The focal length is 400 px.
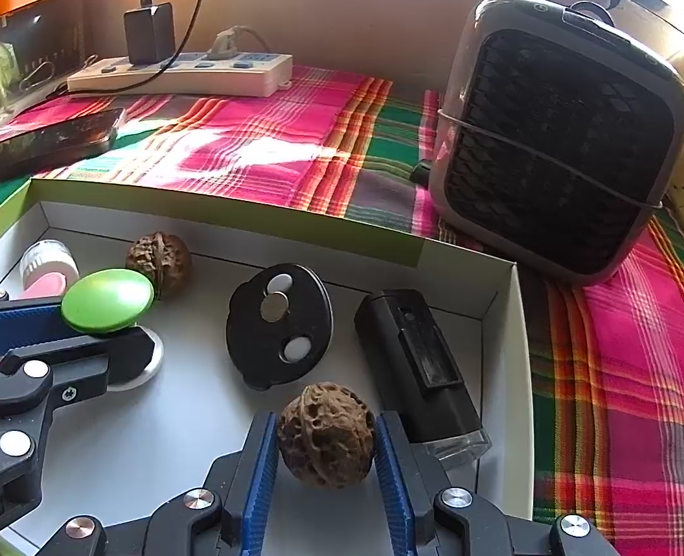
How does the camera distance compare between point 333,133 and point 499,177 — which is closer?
point 499,177

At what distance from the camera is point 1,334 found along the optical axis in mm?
93

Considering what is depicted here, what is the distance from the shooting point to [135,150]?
248mm

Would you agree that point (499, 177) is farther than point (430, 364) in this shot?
Yes

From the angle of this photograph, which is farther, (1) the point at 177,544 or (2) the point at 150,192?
(2) the point at 150,192

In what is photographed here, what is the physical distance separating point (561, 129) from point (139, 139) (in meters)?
0.273

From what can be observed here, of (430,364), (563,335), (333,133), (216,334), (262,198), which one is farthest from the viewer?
(333,133)

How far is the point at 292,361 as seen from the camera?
5.01 inches

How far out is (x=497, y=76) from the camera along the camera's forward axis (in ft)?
0.489

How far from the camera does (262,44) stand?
398 millimetres

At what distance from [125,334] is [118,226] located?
0.084 m

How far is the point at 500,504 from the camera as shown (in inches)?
3.74

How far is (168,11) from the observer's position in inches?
12.67

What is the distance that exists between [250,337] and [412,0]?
41.8 centimetres

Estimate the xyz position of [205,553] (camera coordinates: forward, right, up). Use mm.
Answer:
(60, -26, -52)

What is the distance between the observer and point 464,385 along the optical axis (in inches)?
4.76

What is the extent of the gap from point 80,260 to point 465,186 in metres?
0.192

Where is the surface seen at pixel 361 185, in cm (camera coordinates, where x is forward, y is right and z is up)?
(23.3, 1.2, 5.5)

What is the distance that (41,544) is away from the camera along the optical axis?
8.0 cm

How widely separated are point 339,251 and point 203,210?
0.193 ft

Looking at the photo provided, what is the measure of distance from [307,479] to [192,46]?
0.545 meters

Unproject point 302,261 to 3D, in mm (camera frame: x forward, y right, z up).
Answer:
(165, -16, 7)

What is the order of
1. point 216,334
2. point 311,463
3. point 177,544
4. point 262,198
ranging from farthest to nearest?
point 262,198 → point 216,334 → point 311,463 → point 177,544
